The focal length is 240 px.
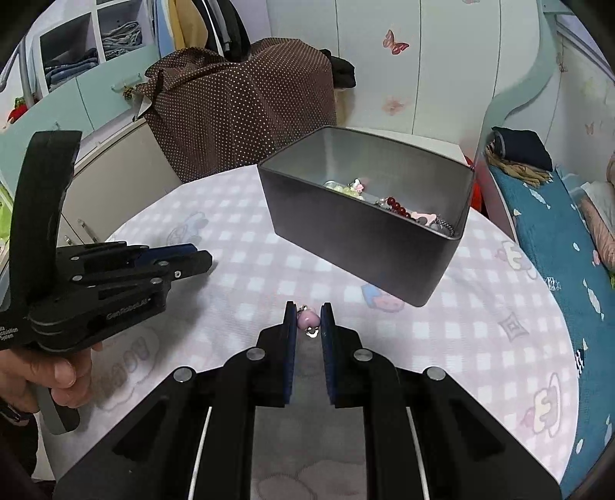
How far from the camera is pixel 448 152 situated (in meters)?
0.914

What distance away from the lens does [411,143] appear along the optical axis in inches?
38.89

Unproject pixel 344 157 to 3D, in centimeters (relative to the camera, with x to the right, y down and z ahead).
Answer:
(3.7, -9.1, 21.9)

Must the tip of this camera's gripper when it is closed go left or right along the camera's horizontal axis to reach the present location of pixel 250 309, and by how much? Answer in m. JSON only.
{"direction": "left", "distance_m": 0.042}

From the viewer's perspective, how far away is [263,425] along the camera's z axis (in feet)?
0.363

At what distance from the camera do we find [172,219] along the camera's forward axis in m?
0.251

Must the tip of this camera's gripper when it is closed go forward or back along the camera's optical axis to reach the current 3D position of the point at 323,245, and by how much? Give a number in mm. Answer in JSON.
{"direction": "forward", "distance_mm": 46}

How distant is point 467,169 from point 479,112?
45.89 inches

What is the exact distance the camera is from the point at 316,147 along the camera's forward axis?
0.208 m

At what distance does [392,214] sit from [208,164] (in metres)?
0.775

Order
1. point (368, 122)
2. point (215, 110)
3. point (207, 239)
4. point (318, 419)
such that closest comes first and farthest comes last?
point (318, 419)
point (207, 239)
point (215, 110)
point (368, 122)

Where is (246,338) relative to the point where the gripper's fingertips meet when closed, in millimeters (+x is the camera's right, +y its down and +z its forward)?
(-42, 23, 21)

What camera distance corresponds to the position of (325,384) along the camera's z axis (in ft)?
0.412

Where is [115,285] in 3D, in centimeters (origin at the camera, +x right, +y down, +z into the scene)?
(-10.0, 1.8, 9.3)

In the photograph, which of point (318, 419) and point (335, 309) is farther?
point (335, 309)

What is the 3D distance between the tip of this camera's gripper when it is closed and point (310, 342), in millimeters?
27

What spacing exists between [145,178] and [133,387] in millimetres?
807

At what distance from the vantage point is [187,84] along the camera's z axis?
500mm

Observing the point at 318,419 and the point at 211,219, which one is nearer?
the point at 318,419

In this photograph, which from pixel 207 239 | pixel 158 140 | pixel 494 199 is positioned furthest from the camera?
pixel 494 199

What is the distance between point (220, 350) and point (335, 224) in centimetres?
11.5

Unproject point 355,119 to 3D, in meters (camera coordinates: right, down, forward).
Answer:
(0.264, -0.707, 1.129)

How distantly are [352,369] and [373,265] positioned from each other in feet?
0.307

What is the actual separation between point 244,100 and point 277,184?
47.2 cm

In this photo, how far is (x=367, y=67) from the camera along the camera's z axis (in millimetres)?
883

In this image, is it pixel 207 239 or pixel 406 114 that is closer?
pixel 207 239

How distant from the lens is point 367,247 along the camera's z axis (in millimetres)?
144
